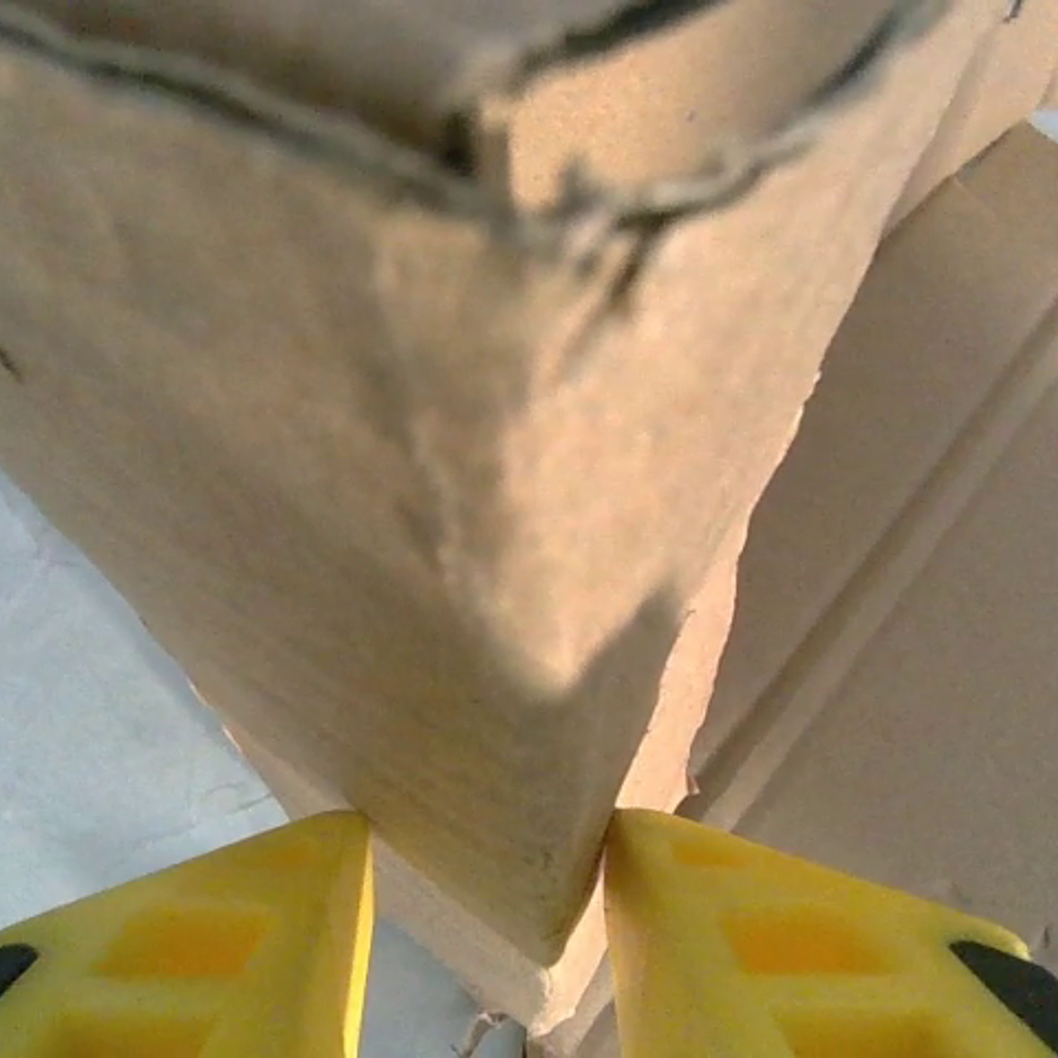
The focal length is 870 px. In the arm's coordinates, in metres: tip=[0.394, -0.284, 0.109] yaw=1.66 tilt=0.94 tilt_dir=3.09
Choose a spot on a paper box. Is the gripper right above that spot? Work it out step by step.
Paper box: pixel (452, 552)
Where the gripper would land: (490, 859)
Error right in the picture ≈ -0.012 m
Error up in the picture ≈ 0.011 m
Picture right, in the arm's axes = (cos(yaw), sin(yaw)) = (cos(1.66), sin(1.66)) = (-0.089, 0.996)
Picture up, in the arm's axes = (-sin(yaw), cos(yaw)) = (-0.996, -0.089)
Move = error right × picture right + error up × picture up = -0.012 × (-0.089, 0.996) + 0.011 × (-0.996, -0.089) = (-0.010, -0.013) m
Goal = tip + move = (0.394, -0.284) + (-0.010, -0.013) = (0.384, -0.297) m
Length of the move = √((-0.010)² + (-0.013)²) = 0.016 m
Lined up (within 0.02 m)? 0.016 < 0.02, so yes
